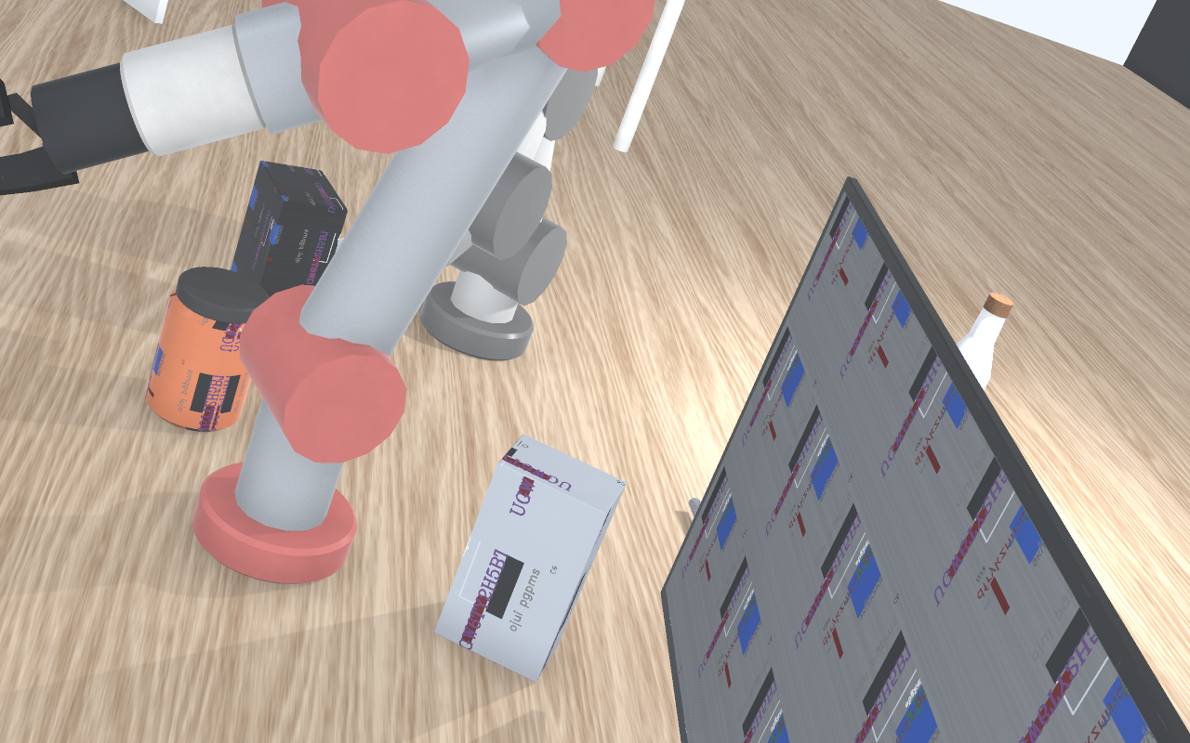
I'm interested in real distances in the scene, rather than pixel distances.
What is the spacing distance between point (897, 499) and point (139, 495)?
2.190 ft

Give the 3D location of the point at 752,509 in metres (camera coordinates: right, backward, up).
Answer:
(0.111, -1.054, -0.097)

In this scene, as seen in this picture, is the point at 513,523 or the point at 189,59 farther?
the point at 513,523

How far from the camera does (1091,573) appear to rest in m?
0.621

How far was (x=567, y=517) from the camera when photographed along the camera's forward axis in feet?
3.685

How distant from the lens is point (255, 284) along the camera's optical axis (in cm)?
133.2

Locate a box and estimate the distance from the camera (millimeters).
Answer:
[528, 556], 1144 millimeters

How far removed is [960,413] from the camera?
2.533 ft

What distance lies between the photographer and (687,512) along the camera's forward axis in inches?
59.61

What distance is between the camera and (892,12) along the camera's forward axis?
525.8 cm

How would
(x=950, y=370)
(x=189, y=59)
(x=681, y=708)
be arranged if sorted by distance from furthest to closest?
(x=681, y=708), (x=189, y=59), (x=950, y=370)

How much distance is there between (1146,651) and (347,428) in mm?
940

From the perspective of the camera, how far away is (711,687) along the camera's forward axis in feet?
3.367

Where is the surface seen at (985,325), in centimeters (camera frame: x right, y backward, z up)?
(45.3, -173.5, 5.3)

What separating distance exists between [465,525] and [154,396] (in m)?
0.296

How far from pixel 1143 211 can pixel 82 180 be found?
9.146ft

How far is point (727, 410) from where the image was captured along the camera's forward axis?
176.8 centimetres

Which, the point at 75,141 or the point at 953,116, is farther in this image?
the point at 953,116
